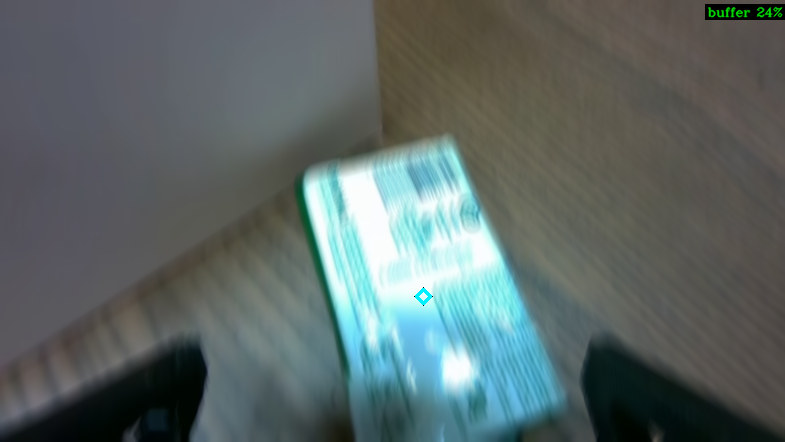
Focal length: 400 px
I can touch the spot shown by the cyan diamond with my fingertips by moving 1.0 centimetres right, 0.5 centimetres up and 2.0 centimetres forward.
